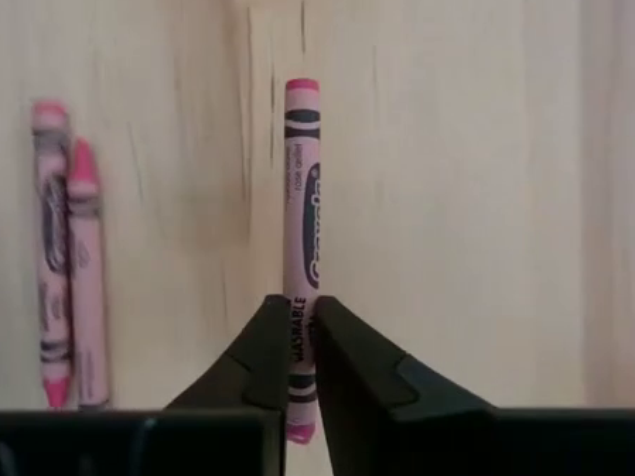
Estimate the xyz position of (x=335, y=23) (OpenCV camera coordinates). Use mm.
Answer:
(5, -65, 140)

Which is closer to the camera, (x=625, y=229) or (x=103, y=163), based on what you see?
(x=103, y=163)

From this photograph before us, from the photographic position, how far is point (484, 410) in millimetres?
43

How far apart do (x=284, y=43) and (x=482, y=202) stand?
0.080 meters

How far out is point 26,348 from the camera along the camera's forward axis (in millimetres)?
125

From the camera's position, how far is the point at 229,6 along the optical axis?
0.132 metres

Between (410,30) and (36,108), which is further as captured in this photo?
(410,30)

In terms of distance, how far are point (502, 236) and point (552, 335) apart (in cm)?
3.8

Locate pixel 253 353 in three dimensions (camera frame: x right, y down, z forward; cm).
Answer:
(-1.0, 1.9, 7.3)

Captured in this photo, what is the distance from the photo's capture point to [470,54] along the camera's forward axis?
0.489ft

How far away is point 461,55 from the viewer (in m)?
0.149

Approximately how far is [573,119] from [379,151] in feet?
0.215

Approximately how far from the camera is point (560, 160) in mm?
158

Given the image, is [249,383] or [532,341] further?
[532,341]

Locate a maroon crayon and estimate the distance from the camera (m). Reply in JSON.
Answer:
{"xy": [301, 232], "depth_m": 0.098}

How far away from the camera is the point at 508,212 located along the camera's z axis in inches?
6.10

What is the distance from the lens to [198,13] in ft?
0.429

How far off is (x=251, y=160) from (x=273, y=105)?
0.059 ft
